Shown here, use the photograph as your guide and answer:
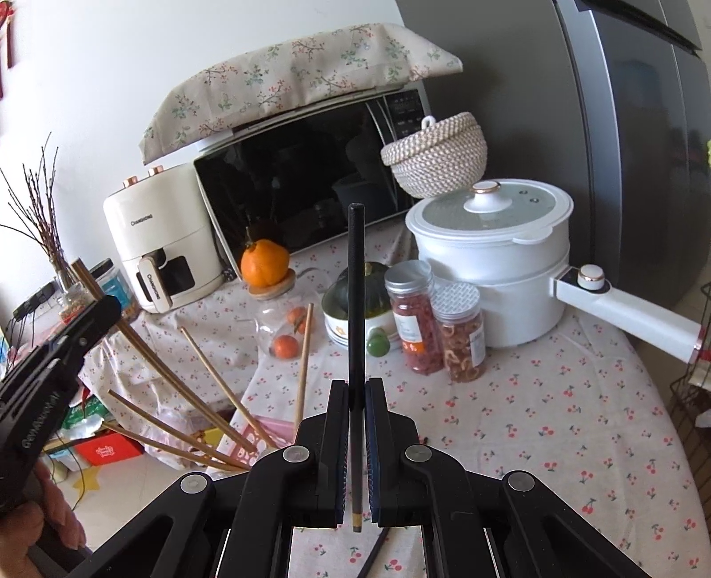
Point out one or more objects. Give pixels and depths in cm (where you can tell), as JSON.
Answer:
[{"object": "black chopstick", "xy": [356, 311]}, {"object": "wooden chopsticks", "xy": [213, 374]}, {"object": "white pot", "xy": [498, 258], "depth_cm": 34.3}, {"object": "snack jars", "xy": [445, 320], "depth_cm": 35.9}, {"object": "pink basket", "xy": [267, 434], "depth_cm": 31.5}]

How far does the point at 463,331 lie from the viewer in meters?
0.363

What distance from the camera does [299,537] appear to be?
0.279 metres

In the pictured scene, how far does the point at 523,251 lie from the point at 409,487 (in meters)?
0.329

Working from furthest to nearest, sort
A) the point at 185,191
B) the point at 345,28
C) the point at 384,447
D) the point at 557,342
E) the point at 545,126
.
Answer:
the point at 185,191 → the point at 545,126 → the point at 345,28 → the point at 557,342 → the point at 384,447

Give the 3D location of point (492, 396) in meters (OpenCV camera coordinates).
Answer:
(0.168, 0.121, 0.371)

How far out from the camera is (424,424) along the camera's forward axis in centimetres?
36.9

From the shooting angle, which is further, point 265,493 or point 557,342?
point 557,342

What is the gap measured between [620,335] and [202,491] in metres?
0.511

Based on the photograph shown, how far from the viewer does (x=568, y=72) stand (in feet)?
1.210

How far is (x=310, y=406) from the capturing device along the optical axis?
1.463 feet

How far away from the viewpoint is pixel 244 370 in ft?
2.360

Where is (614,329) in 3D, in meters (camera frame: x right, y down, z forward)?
(0.377, 0.045, 0.370)

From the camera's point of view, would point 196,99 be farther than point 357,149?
No

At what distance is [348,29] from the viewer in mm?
449

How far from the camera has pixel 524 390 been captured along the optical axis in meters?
0.359

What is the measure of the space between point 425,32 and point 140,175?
86.5 cm

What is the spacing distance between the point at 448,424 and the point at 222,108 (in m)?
0.577
